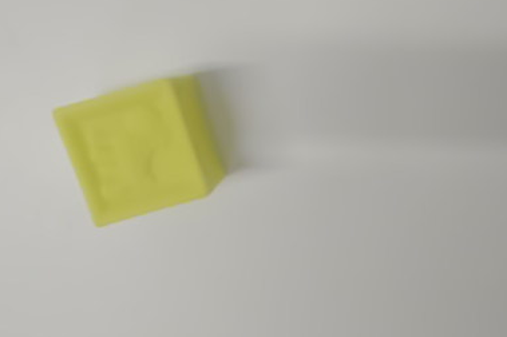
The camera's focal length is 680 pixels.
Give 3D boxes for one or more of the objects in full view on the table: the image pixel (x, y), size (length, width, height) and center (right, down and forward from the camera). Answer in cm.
1. yellow cube: [149, 147]; [5.7, 5.3, 5.3]; [-4.8, -1.0, 33.1] cm

